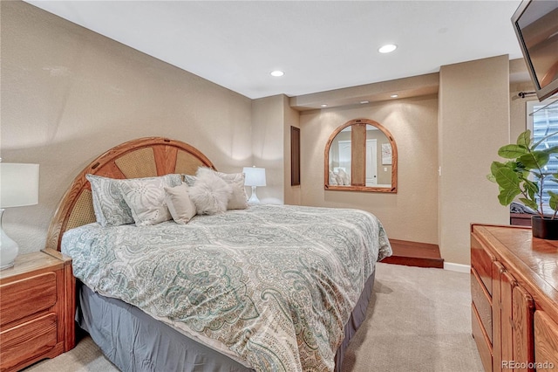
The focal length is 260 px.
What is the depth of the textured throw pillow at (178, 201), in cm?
228.5
